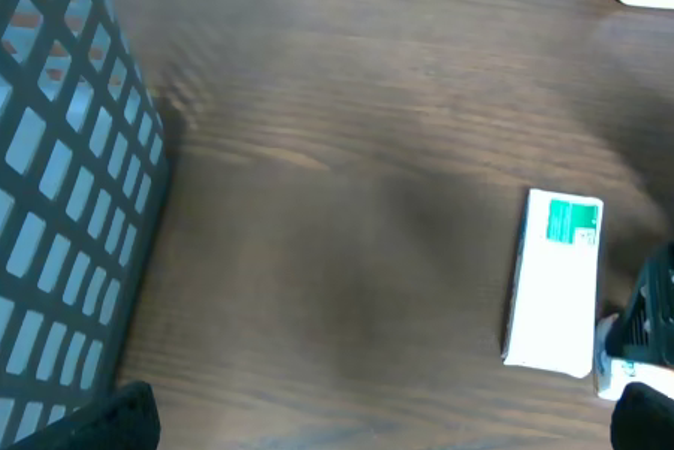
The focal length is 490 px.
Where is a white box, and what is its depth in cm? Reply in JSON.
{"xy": [556, 281], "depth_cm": 31.4}
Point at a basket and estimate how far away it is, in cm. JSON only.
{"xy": [8, 192], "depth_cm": 18.5}
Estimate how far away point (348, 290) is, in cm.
33.7
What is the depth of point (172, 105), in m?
0.394
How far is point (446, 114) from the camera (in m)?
0.398
